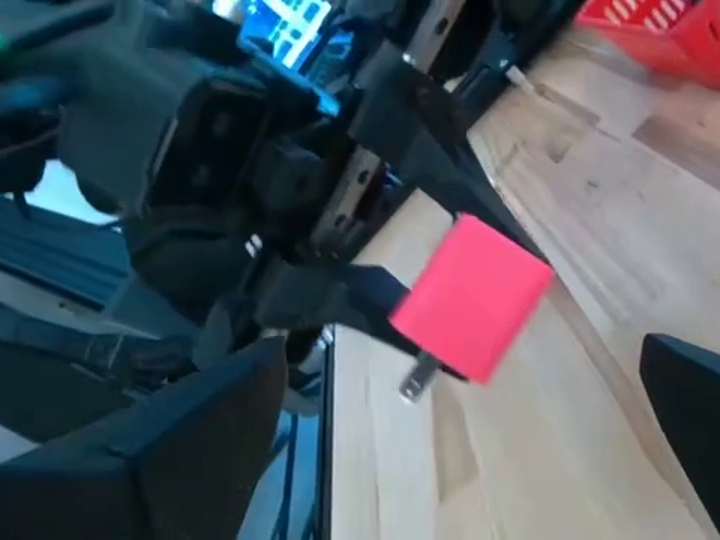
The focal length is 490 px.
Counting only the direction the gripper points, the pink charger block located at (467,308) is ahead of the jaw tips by 0.03 m.
